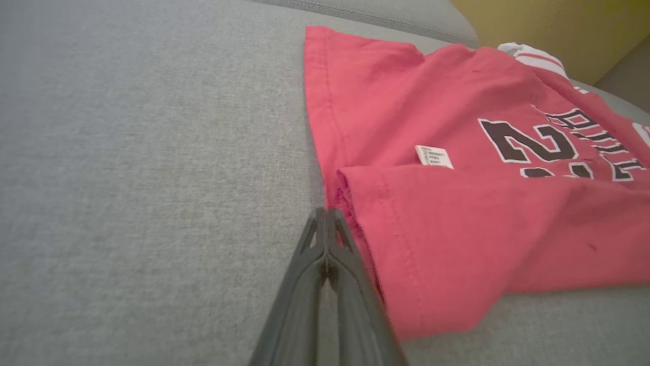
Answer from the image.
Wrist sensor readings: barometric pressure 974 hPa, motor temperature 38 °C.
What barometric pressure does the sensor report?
The reported barometric pressure is 974 hPa.
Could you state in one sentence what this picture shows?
The picture shows a gripper positioned at the edge of a red sports jersey lying on a grey fabric surface.
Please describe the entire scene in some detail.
A red jersey with dark lettering and numerals edged in white lies partly folded over on a grey fabric surface. The dark, pointed jaws of a gripper extend from the bottom of the view toward the edge of the garment. A yellowish object is visible in the upper right corner.
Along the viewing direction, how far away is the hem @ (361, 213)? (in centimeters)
Along the camera's viewing axis, the hem @ (361, 213) is 10.7 cm out.
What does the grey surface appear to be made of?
It appears to be made of woven fabric.
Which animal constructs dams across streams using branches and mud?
The beaver.
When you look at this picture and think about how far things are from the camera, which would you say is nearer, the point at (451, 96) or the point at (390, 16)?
The point at (451, 96) and the point at (390, 16) differ in depth, and the closer of them is the point at (451, 96).
